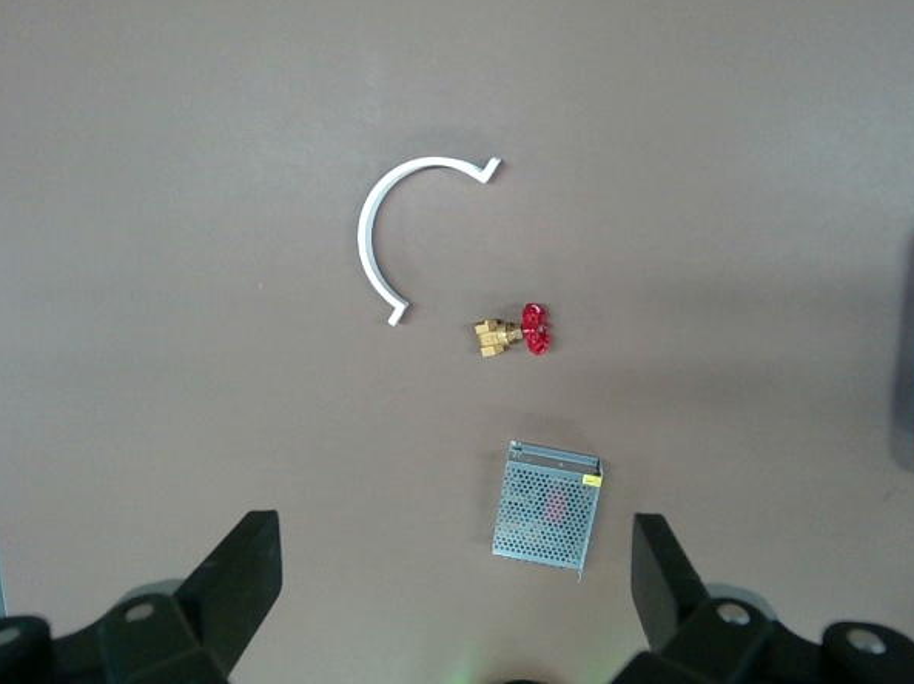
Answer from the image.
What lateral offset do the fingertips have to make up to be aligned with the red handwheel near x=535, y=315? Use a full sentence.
With respect to the gripper tips, the lateral displacement of the red handwheel near x=535, y=315 is 5.1 centimetres right.

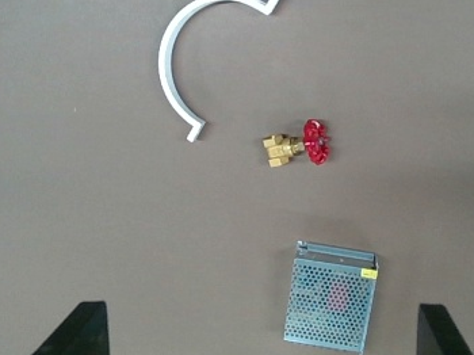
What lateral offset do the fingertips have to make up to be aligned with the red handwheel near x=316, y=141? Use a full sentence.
With respect to the gripper tips, the lateral displacement of the red handwheel near x=316, y=141 is 3.3 centimetres right.

